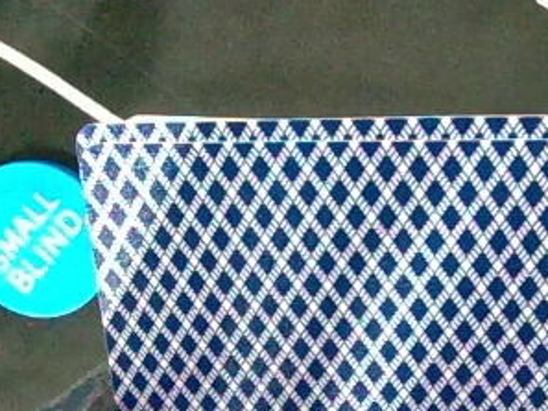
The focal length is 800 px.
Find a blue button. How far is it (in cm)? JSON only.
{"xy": [26, 249], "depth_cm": 24.9}
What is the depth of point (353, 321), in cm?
10.4
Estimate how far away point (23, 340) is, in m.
0.264
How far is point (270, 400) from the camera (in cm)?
10.8
